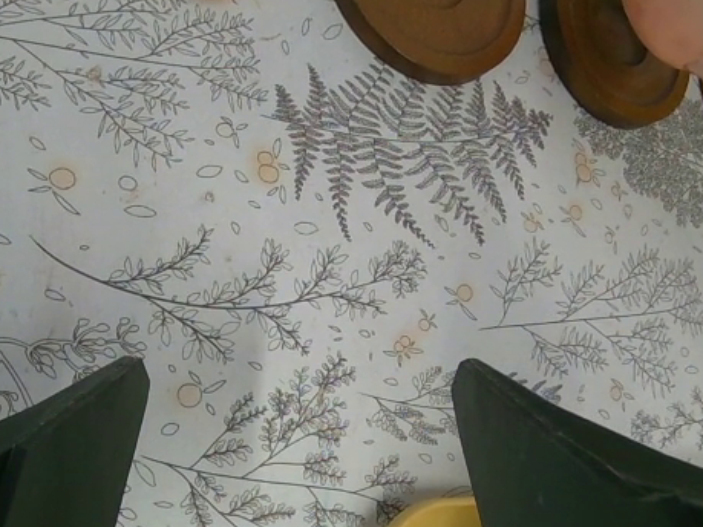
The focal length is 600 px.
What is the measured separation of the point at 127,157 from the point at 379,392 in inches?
5.38

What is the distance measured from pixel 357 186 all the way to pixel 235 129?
0.06 m

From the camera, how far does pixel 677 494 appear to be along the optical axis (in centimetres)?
6.9

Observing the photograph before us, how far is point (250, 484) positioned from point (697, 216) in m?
0.31

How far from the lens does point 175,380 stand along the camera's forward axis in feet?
0.69

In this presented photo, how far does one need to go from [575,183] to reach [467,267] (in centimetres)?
8.9

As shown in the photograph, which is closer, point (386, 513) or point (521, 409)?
point (521, 409)

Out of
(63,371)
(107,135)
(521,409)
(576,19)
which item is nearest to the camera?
(521,409)

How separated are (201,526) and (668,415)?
10.20 inches

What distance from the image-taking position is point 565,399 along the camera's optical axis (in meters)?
0.30

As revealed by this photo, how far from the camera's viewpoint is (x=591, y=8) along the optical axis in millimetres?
342

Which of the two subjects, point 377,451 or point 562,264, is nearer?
point 377,451

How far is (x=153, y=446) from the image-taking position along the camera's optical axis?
0.668ft

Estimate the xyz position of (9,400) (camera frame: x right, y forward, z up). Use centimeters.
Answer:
(-11.2, 18.5, -4.5)

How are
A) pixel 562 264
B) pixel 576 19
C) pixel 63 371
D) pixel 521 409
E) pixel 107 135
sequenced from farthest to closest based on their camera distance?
pixel 576 19 > pixel 562 264 > pixel 107 135 > pixel 63 371 > pixel 521 409

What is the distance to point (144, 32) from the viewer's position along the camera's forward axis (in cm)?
22.9

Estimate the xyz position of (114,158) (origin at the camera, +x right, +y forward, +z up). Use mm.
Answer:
(-87, 215, 38)

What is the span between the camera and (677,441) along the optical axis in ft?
1.08

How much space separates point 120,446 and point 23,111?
0.451 ft

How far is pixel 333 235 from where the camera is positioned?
0.25 meters

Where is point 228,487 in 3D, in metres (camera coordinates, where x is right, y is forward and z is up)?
(-0.045, 0.213, -0.083)

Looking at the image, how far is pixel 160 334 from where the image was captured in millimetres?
212

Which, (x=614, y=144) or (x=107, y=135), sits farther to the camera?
(x=614, y=144)
